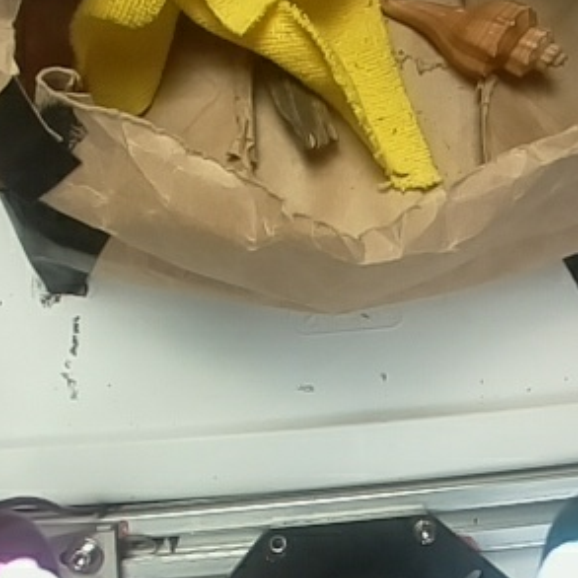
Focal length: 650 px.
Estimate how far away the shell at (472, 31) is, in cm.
26.5
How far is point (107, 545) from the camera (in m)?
0.276
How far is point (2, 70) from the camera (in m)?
0.167
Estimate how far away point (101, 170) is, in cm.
17.5
